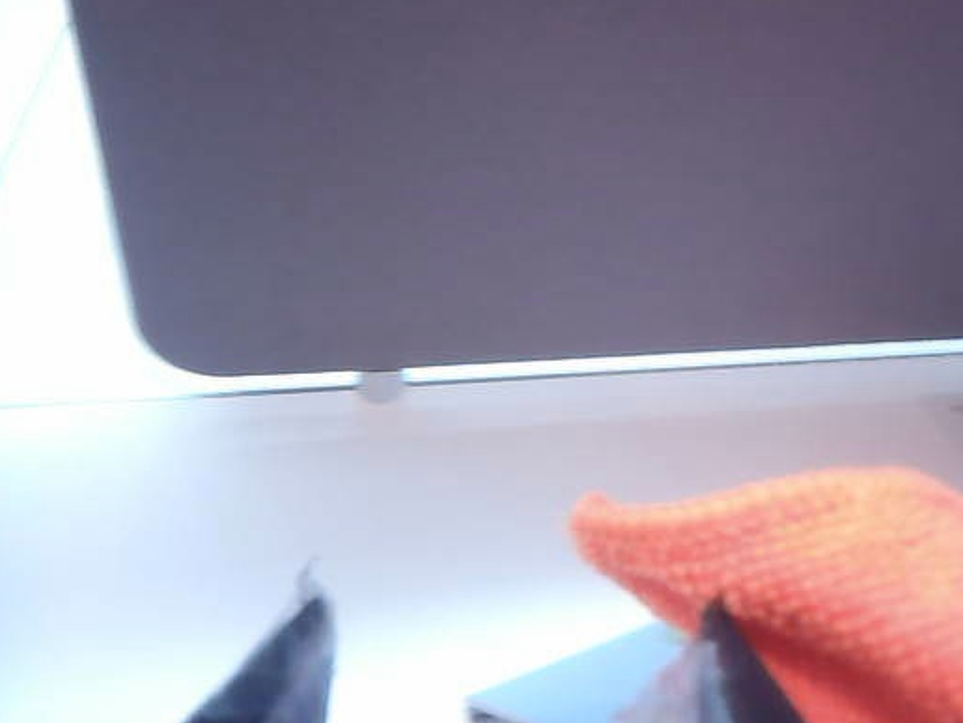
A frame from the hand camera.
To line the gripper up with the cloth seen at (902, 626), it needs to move 38 mm to the right.
